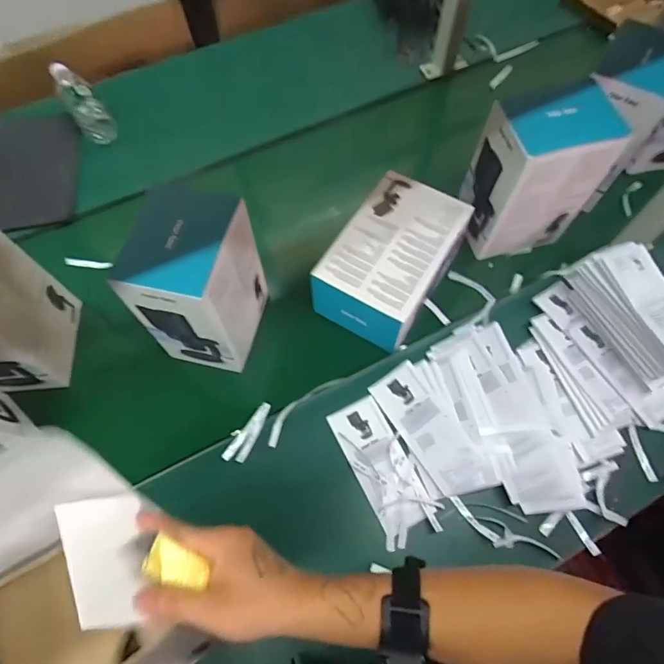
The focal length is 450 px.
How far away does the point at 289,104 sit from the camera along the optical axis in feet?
3.631

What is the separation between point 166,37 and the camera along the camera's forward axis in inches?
41.10

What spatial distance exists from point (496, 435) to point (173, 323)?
17.88 inches

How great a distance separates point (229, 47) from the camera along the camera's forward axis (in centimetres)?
109.2

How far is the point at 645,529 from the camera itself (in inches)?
24.81

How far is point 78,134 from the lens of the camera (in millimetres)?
872

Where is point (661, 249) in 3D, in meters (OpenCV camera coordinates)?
(0.572, -0.143, 0.774)

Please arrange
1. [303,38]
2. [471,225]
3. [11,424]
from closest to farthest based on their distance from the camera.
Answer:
[11,424] < [471,225] < [303,38]

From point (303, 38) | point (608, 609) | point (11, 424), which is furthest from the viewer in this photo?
point (303, 38)

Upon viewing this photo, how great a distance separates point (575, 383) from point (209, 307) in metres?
0.534

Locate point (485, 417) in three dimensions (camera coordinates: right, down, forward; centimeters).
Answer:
(21.1, 11.7, 61.4)

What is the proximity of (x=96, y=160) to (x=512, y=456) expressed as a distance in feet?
2.969

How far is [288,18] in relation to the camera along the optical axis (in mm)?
1087

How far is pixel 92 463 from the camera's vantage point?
36.3 cm

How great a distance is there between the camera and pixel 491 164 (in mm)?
645

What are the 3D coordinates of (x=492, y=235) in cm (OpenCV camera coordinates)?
(25.7, -15.4, 71.3)

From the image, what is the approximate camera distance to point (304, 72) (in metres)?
1.091

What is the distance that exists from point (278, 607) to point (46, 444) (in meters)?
0.214

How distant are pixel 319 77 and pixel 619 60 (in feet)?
2.177

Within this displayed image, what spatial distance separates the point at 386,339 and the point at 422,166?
28.65 inches

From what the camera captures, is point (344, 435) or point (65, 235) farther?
point (65, 235)

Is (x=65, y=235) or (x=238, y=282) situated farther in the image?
(x=65, y=235)

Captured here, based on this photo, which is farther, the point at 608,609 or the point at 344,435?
the point at 344,435
